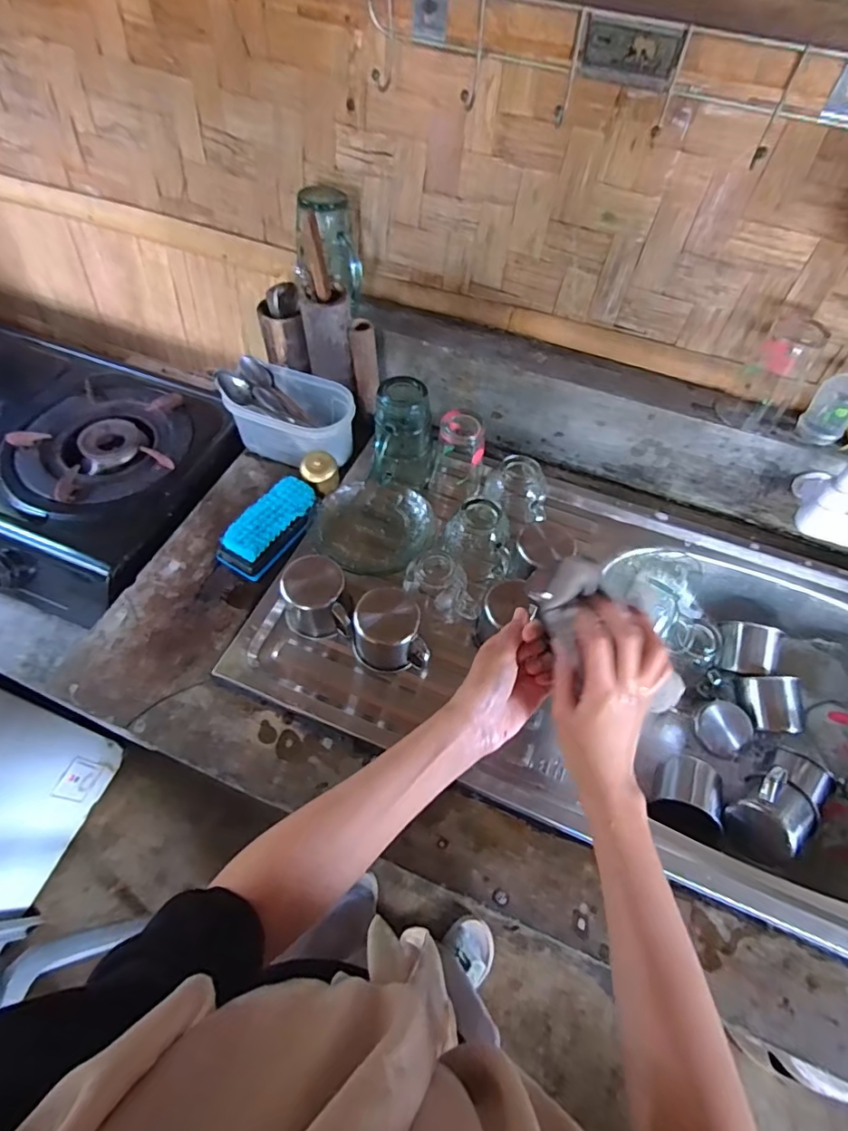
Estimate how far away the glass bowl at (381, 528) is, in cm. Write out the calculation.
Edges: (311, 528), (434, 528)
Real size across the line of sight ~ 14.6 cm
Apparent size = 434 - 311 = 123 px
Focal length ~ 520 px
Distance from the camera = focal length * real size / apparent size = 520 * 14.6 / 123 = 61.7 cm
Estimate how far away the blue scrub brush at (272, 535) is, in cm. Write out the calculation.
Edges: (310, 486), (228, 569)
Real size across the line of sight ~ 13.8 cm
Apparent size = sqrt((310 - 228)**2 + (569 - 486)**2) = 117 px
Distance from the camera = focal length * real size / apparent size = 520 * 13.8 / 117 = 61.3 cm
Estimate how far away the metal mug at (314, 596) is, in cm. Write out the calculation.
Edges: (314, 554), (314, 638)
Real size across the line of sight ~ 8.8 cm
Apparent size = 638 - 554 = 84 px
Distance from the camera = focal length * real size / apparent size = 520 * 8.8 / 84 = 54.5 cm
